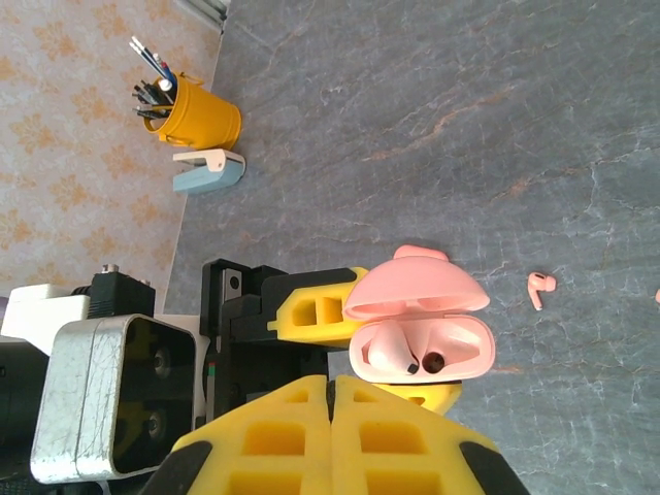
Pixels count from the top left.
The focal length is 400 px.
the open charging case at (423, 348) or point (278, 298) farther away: Point (278, 298).
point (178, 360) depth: 13.0 centimeters.
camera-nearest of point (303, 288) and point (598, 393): Point (303, 288).
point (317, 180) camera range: 53.3 centimeters.
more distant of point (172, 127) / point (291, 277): Point (172, 127).
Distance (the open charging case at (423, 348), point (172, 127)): 55.0 centimeters.
